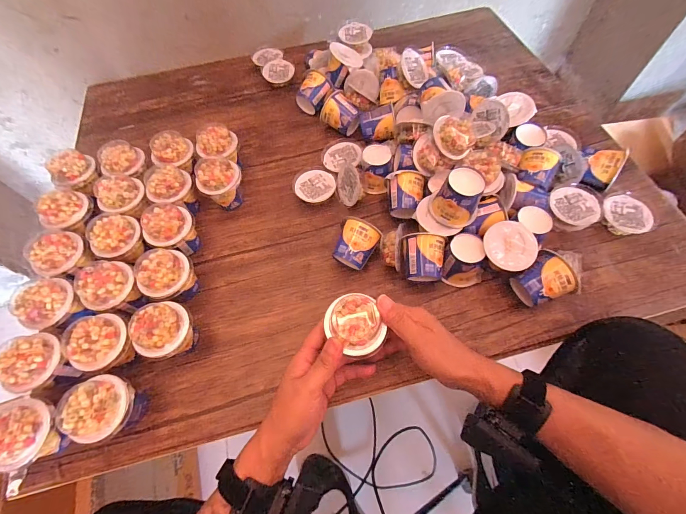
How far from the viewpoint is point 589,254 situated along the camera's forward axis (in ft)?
1.557

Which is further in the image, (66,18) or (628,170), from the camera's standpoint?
(66,18)

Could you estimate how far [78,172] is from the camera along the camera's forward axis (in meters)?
0.521

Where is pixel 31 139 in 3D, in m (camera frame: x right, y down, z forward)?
(-0.810, -0.307, 0.828)

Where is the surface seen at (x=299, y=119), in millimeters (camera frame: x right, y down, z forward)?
(-89, -282, 651)

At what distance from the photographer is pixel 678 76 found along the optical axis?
2.842ft

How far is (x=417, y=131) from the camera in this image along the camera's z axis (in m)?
0.509

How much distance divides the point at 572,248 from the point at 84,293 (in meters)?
0.688

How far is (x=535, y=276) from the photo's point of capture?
1.364ft

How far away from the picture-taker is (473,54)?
71.9 cm

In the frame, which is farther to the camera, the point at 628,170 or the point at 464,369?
the point at 628,170

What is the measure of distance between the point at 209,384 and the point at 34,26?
0.826m

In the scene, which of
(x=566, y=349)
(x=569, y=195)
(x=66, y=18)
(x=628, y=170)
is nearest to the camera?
(x=566, y=349)

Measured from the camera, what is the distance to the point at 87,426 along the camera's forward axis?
0.343 metres

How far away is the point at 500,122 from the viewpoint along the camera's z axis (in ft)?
1.680

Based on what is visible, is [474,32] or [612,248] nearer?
[612,248]

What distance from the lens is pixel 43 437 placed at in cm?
35.5

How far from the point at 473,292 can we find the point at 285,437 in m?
0.314

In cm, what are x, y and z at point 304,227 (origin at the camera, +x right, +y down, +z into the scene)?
(-6.4, -4.9, 52.9)

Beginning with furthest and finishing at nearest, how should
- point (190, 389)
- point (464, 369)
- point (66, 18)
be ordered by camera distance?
point (66, 18) → point (190, 389) → point (464, 369)

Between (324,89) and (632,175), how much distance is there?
574mm

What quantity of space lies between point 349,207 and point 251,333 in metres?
0.257

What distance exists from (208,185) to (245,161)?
0.448ft
